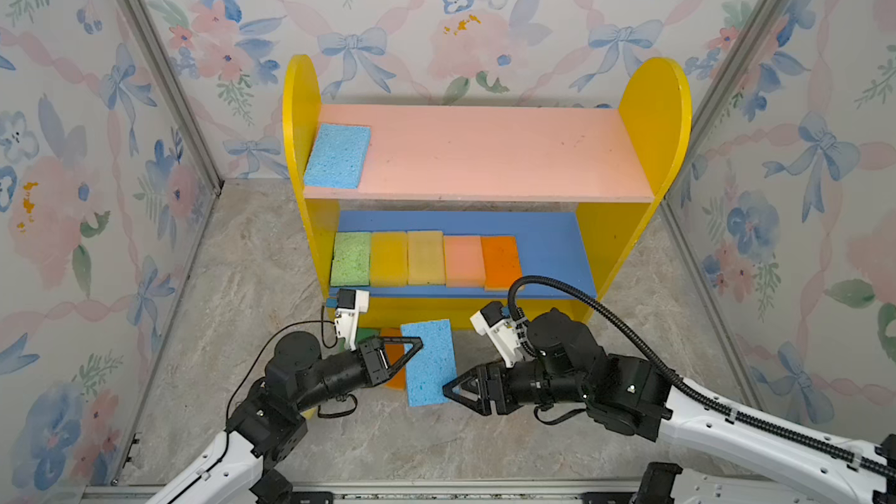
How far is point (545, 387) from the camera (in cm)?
60.2
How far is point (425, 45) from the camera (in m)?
0.986
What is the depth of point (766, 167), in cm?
92.7
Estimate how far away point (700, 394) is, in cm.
49.9
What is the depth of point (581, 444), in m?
0.831
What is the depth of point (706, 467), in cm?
81.2
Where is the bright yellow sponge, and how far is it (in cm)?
(389, 265), 87.3 cm
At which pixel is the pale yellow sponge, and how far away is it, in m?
(425, 248), 0.892 m
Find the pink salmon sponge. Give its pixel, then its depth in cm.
(464, 268), 85.9 cm
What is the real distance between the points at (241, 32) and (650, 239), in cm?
101.7
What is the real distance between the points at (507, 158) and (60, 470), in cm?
83.2
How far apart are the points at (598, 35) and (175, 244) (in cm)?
102.6
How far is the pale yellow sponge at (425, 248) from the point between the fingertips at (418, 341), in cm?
21.7
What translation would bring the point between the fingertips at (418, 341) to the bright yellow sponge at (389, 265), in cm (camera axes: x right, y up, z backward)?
-5.2, 10.7, -14.9
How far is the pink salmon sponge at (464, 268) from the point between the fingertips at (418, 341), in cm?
18.9
